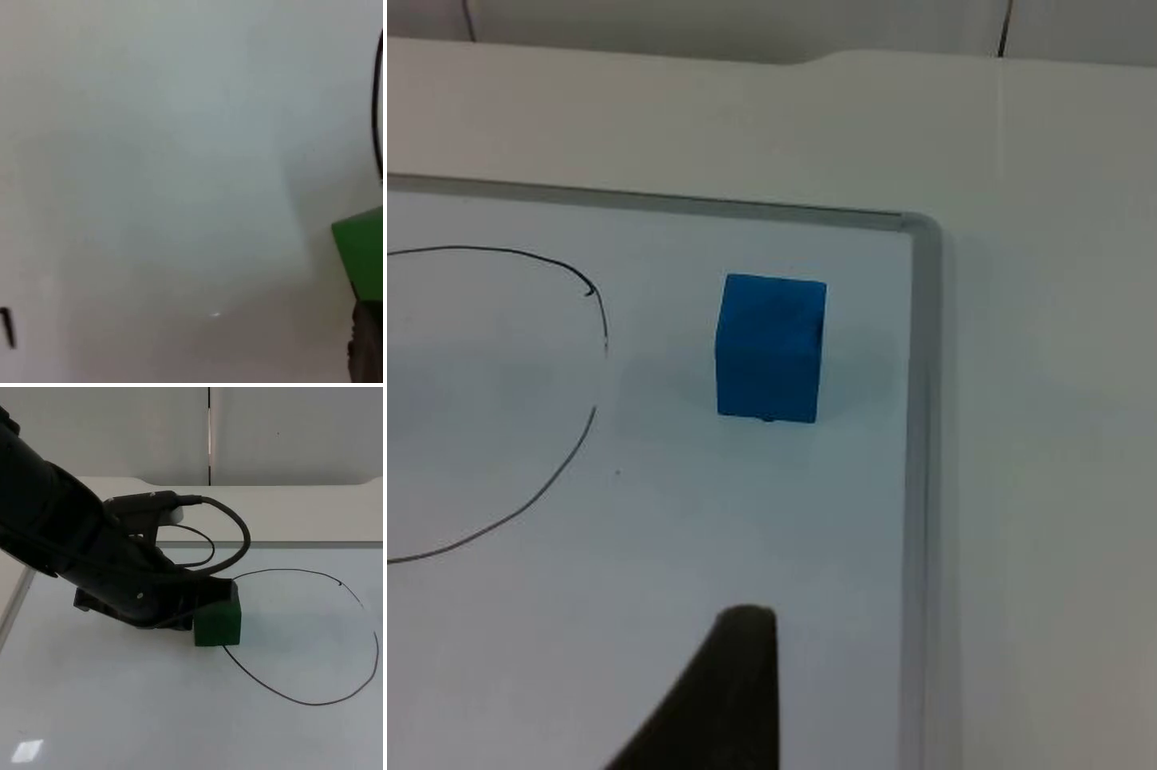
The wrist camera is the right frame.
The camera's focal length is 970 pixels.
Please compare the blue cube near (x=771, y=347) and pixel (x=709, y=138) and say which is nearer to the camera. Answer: the blue cube near (x=771, y=347)
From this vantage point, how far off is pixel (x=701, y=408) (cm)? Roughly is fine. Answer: 49 cm
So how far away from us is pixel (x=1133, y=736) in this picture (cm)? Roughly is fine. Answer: 37 cm
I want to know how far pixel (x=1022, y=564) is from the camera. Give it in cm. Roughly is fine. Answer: 43 cm
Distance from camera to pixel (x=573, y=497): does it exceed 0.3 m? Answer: yes
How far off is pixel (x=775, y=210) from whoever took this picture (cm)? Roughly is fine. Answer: 59 cm
